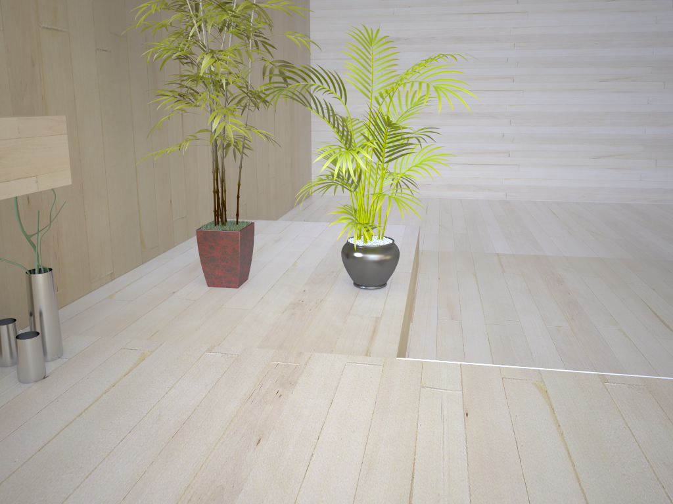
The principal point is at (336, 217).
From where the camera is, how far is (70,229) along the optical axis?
2.37m

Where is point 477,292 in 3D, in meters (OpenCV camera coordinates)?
(0.81, 0.43, 3.33)

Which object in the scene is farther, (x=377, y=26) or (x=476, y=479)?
(x=377, y=26)

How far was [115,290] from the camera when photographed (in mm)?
2544

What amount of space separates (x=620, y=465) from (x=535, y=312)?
175 centimetres

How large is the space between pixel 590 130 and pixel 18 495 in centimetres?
619

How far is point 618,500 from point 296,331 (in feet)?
3.79

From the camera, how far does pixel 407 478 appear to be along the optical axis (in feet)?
4.16

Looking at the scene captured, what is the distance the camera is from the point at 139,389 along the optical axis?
1.66 metres

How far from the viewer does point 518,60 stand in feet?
20.3

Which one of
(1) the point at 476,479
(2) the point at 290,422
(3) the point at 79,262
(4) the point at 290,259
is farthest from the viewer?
(4) the point at 290,259

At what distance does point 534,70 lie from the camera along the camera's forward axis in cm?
617

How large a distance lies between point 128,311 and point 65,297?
29 centimetres

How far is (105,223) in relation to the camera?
262cm

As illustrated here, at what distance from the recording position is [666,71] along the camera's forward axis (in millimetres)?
5951

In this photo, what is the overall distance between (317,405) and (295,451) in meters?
0.22

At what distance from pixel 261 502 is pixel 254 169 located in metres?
3.66

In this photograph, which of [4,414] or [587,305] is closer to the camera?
[4,414]

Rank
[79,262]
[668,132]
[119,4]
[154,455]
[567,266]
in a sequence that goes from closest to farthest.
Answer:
1. [154,455]
2. [79,262]
3. [119,4]
4. [567,266]
5. [668,132]

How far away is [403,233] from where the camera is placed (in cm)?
364

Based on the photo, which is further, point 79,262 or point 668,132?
point 668,132

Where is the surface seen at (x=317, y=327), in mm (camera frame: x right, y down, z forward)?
(-68, 402, 2123)

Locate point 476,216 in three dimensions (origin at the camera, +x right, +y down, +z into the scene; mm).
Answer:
(1340, -9, 5556)
